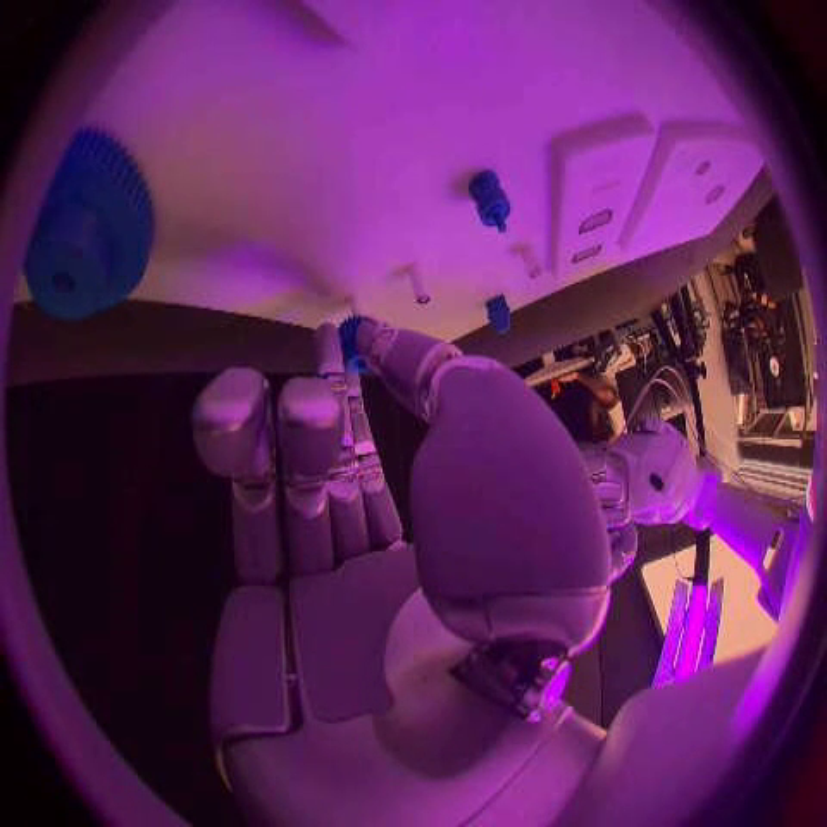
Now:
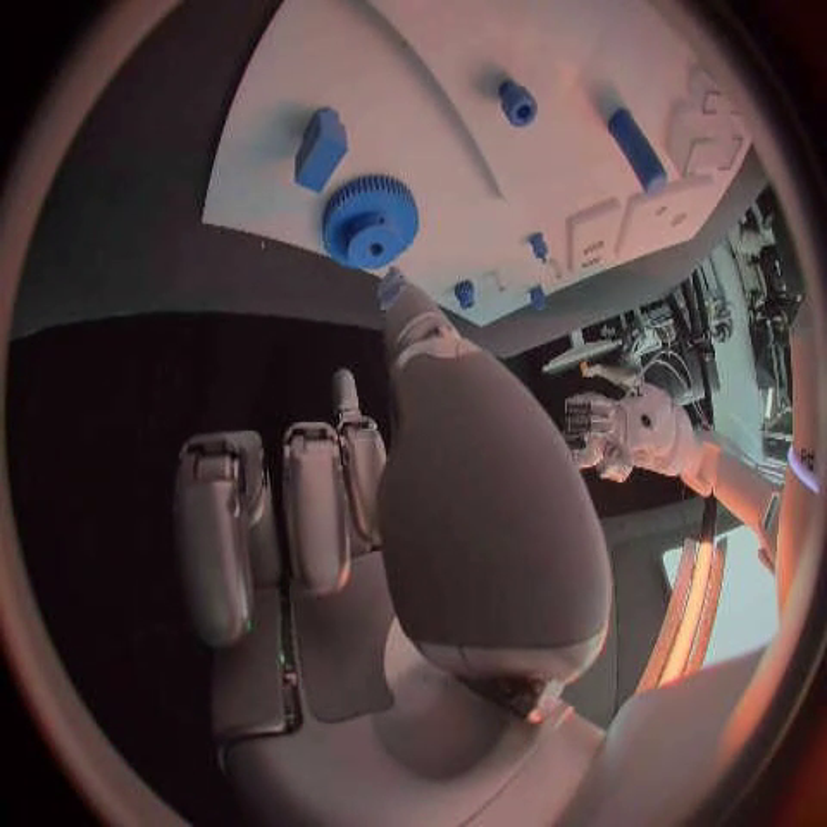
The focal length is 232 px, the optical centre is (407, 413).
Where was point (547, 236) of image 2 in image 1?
[507, 182]
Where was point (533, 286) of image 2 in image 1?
[493, 295]
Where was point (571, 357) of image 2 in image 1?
[542, 376]
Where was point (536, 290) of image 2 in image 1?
[497, 302]
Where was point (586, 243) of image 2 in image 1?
[585, 212]
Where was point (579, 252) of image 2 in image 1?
[571, 230]
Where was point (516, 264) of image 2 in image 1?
[450, 248]
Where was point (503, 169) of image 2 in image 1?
out of view
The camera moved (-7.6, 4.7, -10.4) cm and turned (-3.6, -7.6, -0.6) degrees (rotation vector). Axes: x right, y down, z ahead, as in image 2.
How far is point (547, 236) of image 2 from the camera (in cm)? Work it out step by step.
Same point in image 1: (507, 182)
Lens distortion: too large to triangulate
Depth by eye ≈ 17.2 cm
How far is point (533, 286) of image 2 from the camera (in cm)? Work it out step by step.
Same point in image 1: (493, 295)
Lens distortion: too large to triangulate
Depth by eye ≈ 27.2 cm
